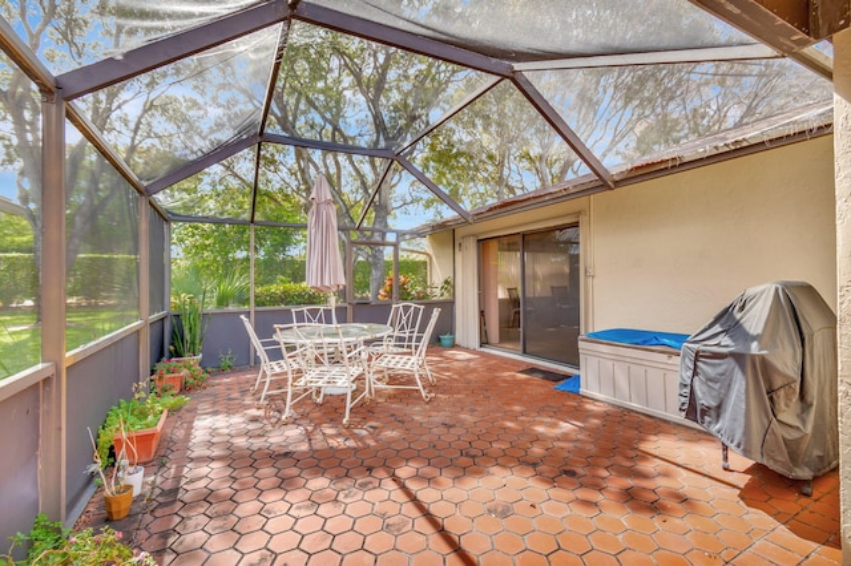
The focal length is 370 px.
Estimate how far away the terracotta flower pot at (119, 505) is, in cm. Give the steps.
Opposite edges: (119, 485), (118, 520)
True size: about 19.9 cm
Size in pixels = sqrt((119 - 118)^2 + (520 - 485)^2) = 35 px
Depth = focal length * true size / size in pixels = 370 * 19.9 / 35 = 210.4 cm
